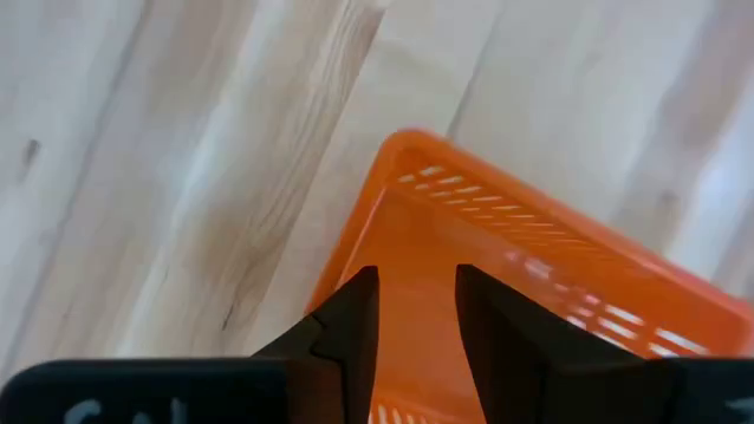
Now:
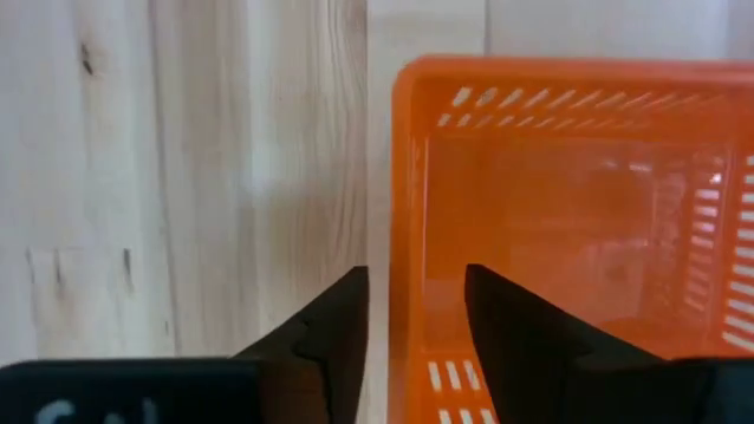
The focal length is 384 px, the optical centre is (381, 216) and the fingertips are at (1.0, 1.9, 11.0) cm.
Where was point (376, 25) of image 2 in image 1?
[380, 50]
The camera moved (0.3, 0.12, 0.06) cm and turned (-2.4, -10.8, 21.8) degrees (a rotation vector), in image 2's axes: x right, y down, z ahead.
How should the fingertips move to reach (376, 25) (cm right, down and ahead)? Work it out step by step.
In image 1: (380, 50)
Lens distortion: small
With the camera's turn undone = (380, 50) rotated by (2.4, 10.8, -21.8) degrees = (385, 29)
Disparity in x = 385 - 376 = 9 px, too small to triangulate
Estimated depth ≈ 13.8 cm
Right of the camera = (x - centre x) · depth / focal length = (376 - 381) · 13.8 / 384 = -0.2 cm
Down from the camera = (y - centre y) · depth / focal length = (25 - 216) · 13.8 / 384 = -6.9 cm
Offset = (right, down, depth) - fingertips = (-0.2, -6.9, 13.8) - (1.0, 1.9, 11.0) = (-1.2, -8.8, 2.8) cm
If I closed now, would that point be between the fingertips? no
